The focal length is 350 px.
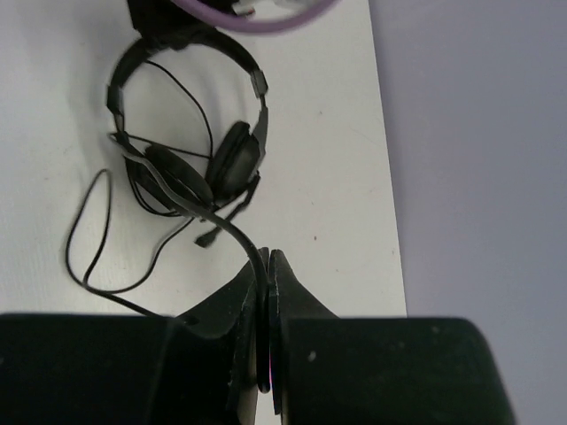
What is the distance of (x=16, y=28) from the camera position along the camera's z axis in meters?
0.336

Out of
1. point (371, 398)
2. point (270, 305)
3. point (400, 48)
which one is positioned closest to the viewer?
point (371, 398)

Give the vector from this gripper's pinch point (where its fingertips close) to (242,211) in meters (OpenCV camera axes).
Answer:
(-0.051, -0.026, 0.329)

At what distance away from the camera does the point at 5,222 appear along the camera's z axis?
1.071 feet

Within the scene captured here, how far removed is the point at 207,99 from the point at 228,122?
0.129ft

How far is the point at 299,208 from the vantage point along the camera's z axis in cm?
54.3

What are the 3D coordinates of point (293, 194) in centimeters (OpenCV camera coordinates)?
(1.5, -3.6, 53.6)

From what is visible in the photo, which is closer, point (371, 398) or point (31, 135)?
point (371, 398)

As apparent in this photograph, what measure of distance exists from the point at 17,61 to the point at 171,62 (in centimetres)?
15.7

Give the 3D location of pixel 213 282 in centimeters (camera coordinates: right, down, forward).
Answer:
(-9.2, 8.4, 45.1)

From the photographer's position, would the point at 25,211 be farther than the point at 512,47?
No

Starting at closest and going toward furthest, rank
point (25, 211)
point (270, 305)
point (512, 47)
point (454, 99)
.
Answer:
point (270, 305)
point (25, 211)
point (512, 47)
point (454, 99)

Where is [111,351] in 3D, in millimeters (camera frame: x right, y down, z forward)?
(-17, 13, 33)

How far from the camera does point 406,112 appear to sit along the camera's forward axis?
0.638 meters

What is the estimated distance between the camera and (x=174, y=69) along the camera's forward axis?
429mm

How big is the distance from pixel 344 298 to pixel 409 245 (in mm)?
186

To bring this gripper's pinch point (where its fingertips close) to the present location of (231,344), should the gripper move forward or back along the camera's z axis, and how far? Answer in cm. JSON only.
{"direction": "back", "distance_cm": 10.2}

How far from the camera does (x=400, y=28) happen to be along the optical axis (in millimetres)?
621

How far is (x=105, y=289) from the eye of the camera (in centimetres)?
37.5

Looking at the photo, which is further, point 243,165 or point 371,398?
point 243,165

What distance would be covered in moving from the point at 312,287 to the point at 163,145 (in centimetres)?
30.6

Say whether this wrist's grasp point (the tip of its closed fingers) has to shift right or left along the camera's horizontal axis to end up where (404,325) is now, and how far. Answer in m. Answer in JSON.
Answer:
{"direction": "right", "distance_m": 0.019}

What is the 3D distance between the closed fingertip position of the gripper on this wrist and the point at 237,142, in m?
0.237

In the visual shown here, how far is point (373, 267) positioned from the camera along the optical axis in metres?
0.643

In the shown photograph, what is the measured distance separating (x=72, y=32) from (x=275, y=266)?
0.393 meters

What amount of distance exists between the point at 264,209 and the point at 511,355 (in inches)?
18.39

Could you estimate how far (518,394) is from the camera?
22.07 inches
